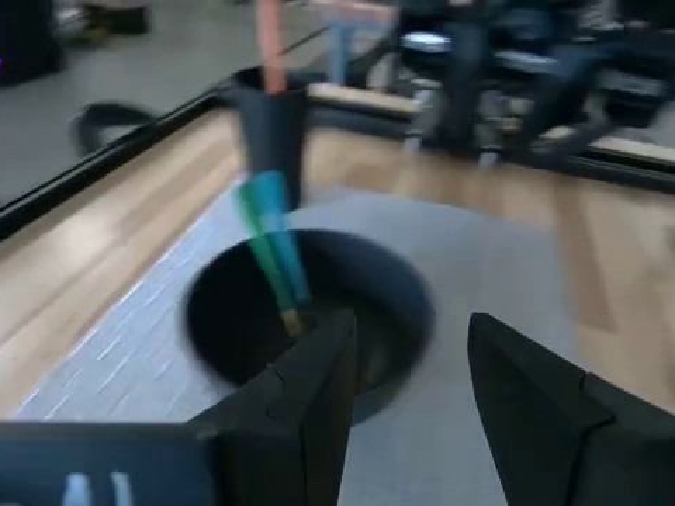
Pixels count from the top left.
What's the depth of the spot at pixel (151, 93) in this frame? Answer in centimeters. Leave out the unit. 326.3
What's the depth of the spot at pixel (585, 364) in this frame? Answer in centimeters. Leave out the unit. 33.9
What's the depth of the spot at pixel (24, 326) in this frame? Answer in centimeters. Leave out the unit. 35.2
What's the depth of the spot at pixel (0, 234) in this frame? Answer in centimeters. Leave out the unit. 42.8
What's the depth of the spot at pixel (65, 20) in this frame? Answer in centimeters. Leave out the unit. 387.8
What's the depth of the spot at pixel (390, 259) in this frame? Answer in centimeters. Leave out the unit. 31.9
